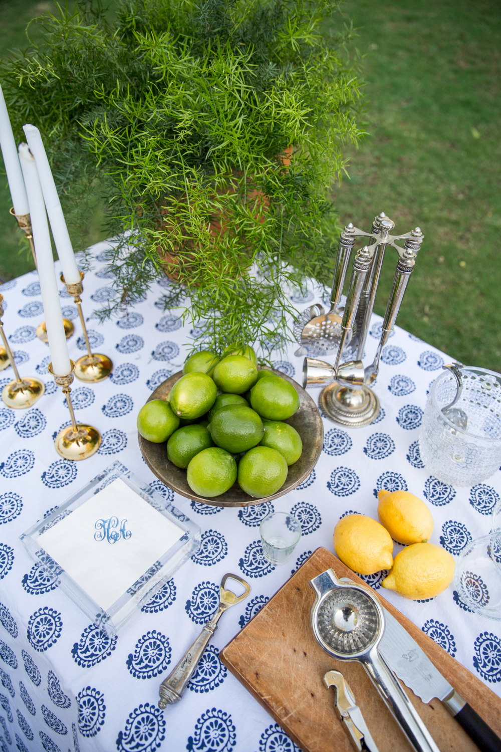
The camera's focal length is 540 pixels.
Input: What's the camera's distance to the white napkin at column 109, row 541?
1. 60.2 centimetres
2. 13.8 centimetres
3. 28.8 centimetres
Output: 1
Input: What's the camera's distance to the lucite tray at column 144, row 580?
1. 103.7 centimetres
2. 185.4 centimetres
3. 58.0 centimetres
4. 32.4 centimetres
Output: 3
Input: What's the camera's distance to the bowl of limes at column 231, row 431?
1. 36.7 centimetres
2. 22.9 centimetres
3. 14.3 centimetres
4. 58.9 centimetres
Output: 4
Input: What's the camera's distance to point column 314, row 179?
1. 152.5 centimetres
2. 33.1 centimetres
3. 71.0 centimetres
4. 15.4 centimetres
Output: 3
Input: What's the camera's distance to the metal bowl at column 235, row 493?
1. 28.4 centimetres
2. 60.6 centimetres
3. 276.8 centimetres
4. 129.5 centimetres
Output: 2
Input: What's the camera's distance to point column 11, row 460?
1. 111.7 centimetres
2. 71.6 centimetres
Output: 2
